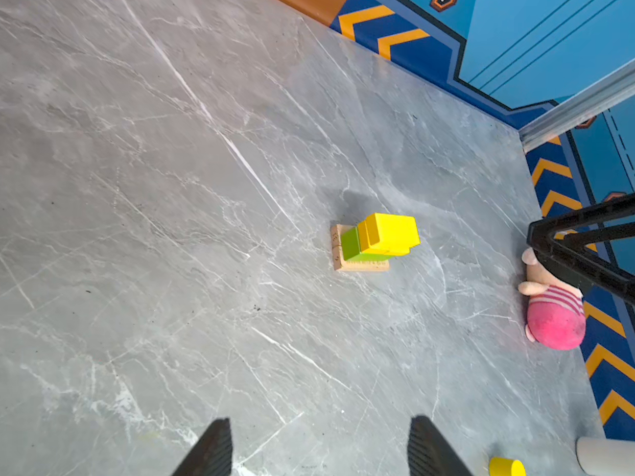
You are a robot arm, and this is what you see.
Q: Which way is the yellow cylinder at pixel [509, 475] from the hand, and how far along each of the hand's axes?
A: right: 0.231 meters, down: 0.335 meters, forward: 0.189 meters
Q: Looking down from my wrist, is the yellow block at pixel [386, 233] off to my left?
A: nope
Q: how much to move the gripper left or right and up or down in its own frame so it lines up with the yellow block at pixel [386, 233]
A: right: 0.071 meters, down: 0.064 meters
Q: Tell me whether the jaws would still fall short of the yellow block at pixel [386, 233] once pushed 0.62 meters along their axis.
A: nope
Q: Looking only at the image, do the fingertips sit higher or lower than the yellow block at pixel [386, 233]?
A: lower
